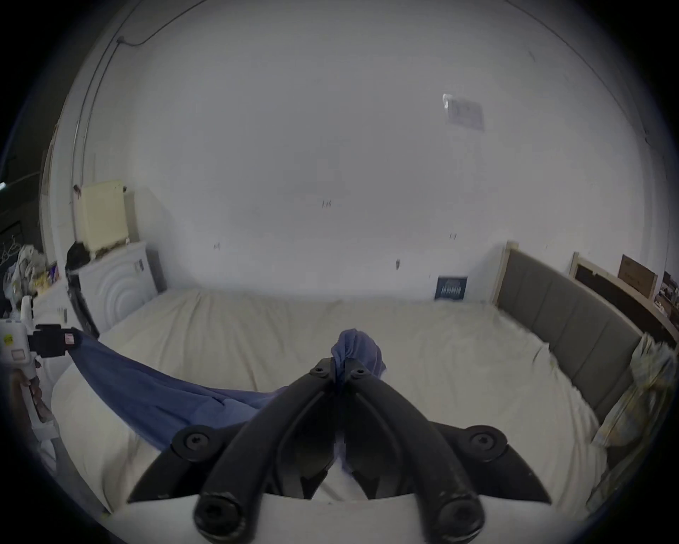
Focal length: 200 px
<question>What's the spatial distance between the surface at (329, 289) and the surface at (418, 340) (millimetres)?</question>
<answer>About 515 mm.</answer>
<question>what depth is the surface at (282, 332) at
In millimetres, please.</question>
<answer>About 709 mm.</answer>
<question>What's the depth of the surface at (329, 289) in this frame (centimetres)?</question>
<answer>About 101.5 cm.</answer>
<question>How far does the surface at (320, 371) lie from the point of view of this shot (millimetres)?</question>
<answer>About 97 mm.</answer>
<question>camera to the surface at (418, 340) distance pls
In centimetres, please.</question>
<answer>About 65.4 cm.</answer>
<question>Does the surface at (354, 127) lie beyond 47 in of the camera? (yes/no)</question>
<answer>No.</answer>
